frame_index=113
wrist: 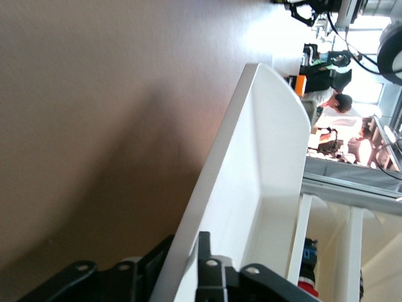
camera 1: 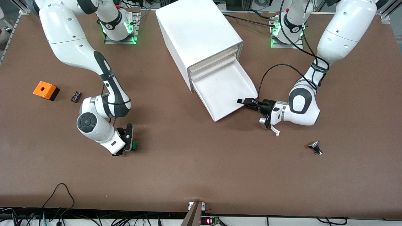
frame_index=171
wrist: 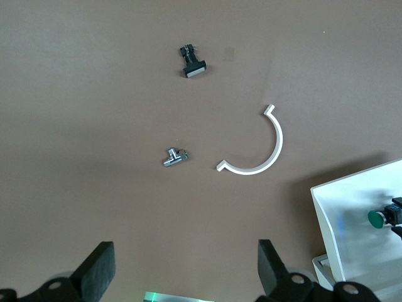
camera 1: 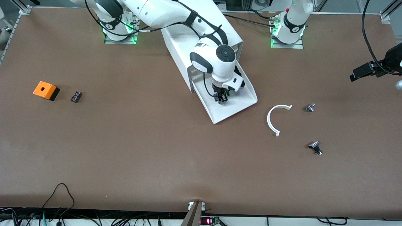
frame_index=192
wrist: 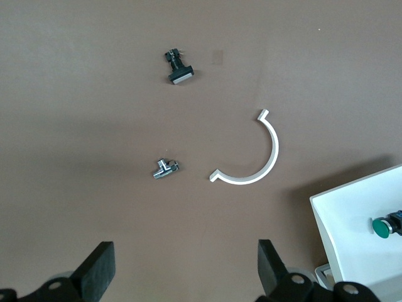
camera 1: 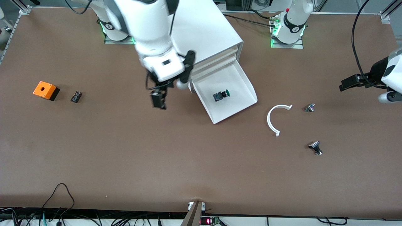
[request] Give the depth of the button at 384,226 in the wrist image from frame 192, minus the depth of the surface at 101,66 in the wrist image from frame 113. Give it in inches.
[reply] 12.8 inches.
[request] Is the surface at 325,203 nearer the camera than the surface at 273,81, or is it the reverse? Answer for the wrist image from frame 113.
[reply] The surface at 273,81.
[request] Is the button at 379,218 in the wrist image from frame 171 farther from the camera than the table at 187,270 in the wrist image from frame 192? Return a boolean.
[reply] False
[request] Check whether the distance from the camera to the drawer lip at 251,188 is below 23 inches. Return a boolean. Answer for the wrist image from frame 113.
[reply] True
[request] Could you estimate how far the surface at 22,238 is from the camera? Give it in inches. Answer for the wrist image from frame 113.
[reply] Around 5.6 inches.
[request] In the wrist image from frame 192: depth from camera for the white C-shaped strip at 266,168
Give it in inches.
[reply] Around 21.3 inches.
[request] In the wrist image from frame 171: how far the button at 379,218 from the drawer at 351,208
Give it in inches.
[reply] Around 2.2 inches.
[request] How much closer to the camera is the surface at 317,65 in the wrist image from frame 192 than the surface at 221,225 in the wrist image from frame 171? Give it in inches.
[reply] 4.5 inches.
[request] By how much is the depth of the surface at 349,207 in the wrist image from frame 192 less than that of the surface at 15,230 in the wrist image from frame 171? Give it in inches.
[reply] 3.8 inches.
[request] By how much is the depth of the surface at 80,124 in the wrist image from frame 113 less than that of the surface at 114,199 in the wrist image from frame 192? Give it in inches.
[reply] 15.9 inches.
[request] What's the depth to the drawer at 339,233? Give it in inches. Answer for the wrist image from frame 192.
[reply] Around 20.7 inches.
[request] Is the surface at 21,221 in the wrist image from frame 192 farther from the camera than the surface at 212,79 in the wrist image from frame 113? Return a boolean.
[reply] True
